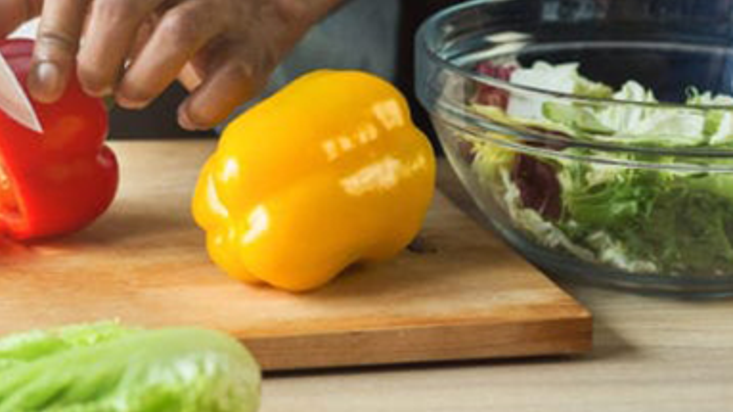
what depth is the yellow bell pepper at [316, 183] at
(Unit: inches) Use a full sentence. The camera is separated from the yellow bell pepper at [316, 183] by 39.4 inches.
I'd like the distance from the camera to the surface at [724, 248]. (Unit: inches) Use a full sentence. The camera sees the surface at [724, 248] at a depth of 39.2 inches.
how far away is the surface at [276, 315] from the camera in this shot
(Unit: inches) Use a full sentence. The distance from the camera to the surface at [276, 315] is 38.2 inches.
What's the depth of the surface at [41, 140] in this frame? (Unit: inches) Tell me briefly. The surface at [41, 140] sits 41.5 inches from the camera.
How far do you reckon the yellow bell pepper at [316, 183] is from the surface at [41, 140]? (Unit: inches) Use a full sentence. In the real scene, the yellow bell pepper at [316, 183] and the surface at [41, 140] are separated by 4.9 inches, point to point.
